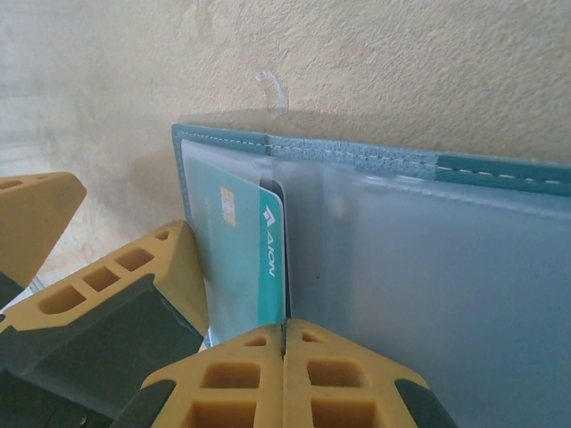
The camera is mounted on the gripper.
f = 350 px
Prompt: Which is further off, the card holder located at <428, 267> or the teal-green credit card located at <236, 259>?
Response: teal-green credit card

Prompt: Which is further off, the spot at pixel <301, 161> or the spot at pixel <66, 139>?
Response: spot at pixel <66, 139>

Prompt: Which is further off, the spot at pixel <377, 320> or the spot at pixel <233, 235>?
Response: spot at pixel <233, 235>

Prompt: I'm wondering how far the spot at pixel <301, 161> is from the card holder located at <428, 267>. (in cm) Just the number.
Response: 4.1

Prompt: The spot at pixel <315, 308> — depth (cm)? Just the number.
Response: 10.5

